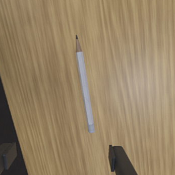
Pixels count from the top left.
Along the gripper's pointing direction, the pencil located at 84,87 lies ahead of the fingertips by 13.8 cm.
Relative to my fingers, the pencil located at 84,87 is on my right.
